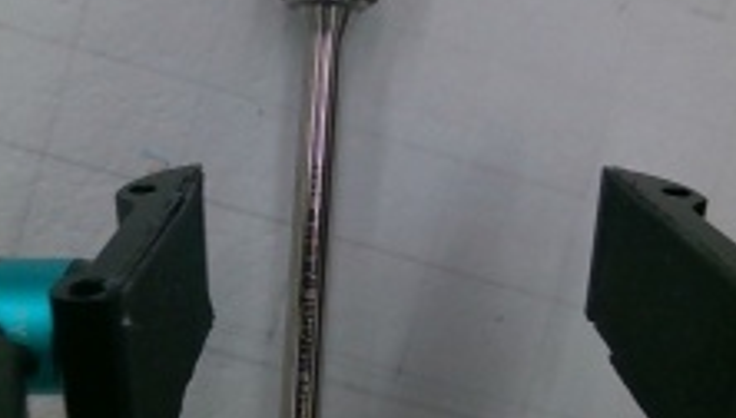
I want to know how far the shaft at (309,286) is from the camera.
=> Depth: 0.124m.
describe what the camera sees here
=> A shiny metal rod lies on a pale surface between two open black gripper jaws, with a teal cylindrical part at the left edge.
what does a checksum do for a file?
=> It lets you check whether the file's data has been changed or corrupted.
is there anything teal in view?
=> Yes, at the left edge.
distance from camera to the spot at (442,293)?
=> Close to 0.131m.
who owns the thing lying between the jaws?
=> Can't tell who owns it from a photo.
